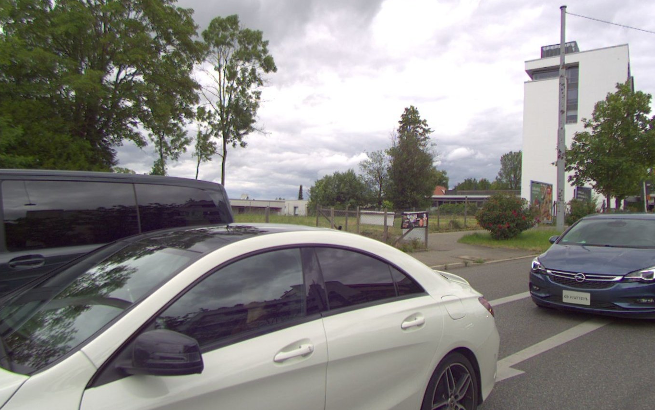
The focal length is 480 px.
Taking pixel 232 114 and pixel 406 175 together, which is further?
pixel 406 175

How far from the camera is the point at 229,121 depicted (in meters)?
34.1

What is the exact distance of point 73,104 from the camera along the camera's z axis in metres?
24.7

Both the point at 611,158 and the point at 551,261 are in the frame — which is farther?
the point at 611,158

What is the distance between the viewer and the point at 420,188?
2452 inches

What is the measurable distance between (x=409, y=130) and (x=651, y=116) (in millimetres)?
31911

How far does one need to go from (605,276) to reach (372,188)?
5534 centimetres

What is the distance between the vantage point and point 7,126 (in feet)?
67.0

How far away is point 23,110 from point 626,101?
31.3 metres

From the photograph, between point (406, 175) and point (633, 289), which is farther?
point (406, 175)

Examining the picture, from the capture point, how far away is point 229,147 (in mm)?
33010

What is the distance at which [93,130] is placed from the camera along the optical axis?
82.7ft

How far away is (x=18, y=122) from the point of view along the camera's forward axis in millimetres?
20793

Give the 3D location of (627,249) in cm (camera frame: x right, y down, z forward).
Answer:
(408, 59, 681)

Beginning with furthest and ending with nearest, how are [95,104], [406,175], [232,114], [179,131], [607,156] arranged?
[406,175]
[179,131]
[232,114]
[607,156]
[95,104]

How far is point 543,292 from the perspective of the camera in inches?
282

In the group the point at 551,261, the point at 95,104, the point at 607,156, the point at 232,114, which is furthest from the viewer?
the point at 232,114

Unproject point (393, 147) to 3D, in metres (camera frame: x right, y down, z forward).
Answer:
(8.63, -7.35, 64.37)

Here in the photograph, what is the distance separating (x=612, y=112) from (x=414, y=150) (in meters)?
39.4

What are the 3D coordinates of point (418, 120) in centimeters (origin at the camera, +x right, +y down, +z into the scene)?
(1220, -1098, 6602)

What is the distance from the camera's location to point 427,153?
6240 cm

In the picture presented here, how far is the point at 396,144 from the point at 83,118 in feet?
147

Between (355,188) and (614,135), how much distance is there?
105 feet
